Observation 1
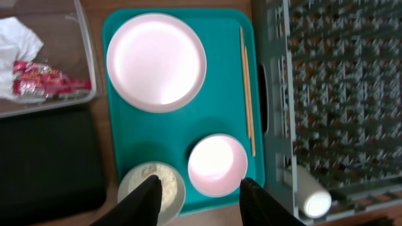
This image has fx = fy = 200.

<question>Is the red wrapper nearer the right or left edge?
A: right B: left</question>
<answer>B</answer>
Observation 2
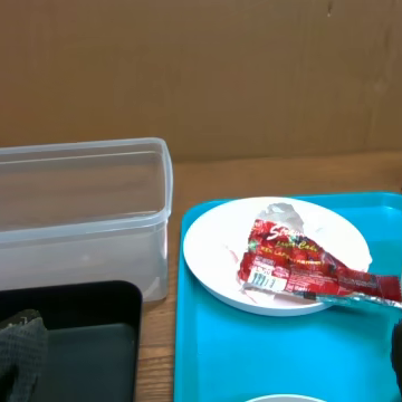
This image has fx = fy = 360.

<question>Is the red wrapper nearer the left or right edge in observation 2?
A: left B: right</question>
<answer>B</answer>
